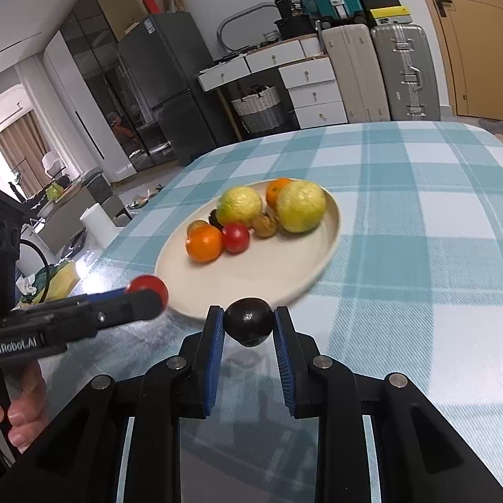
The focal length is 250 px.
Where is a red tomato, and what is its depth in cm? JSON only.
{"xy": [234, 233], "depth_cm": 24.7}
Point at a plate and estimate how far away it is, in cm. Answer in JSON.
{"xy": [277, 268], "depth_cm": 22.4}
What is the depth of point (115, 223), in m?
1.652
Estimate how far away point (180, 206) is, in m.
0.423
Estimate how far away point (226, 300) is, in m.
0.219
